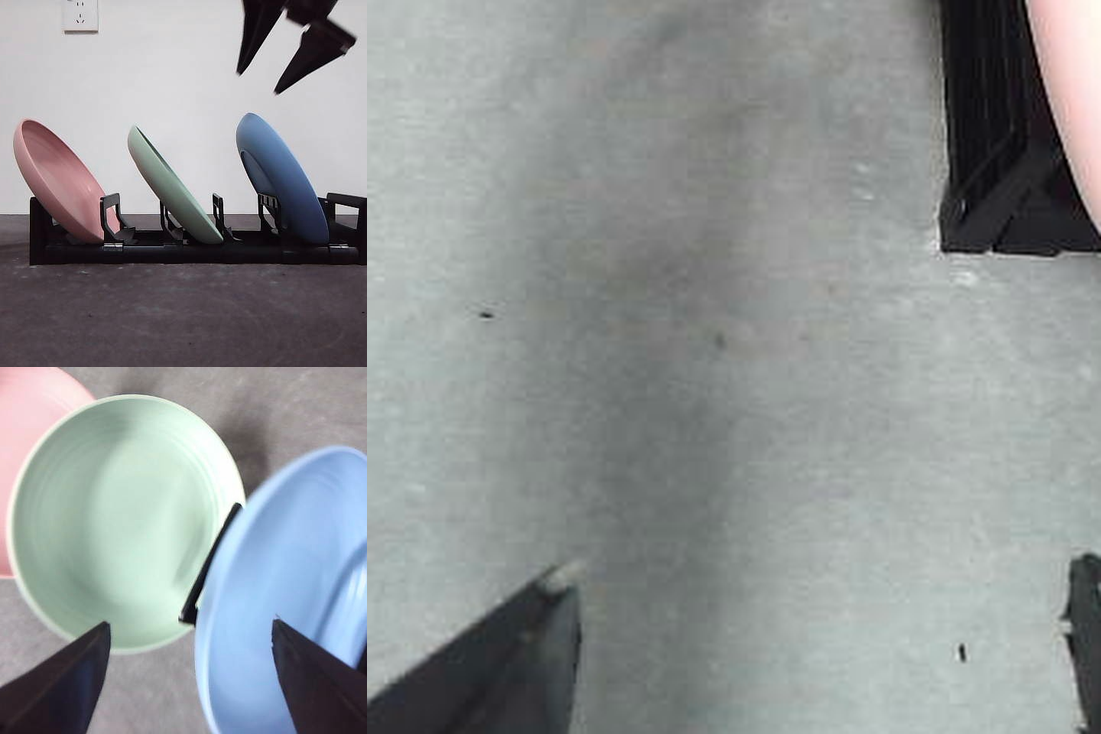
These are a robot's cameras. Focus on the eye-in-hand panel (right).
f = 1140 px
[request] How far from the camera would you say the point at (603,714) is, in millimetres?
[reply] Around 335 millimetres.
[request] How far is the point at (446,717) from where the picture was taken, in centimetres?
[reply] Around 9.3 centimetres.
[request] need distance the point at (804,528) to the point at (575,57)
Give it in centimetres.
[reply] Around 17.7 centimetres.
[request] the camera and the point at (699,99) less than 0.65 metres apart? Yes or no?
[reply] Yes.
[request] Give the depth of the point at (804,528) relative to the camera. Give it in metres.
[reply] Around 0.357 metres.
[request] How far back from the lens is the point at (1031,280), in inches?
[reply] Around 15.4 inches.
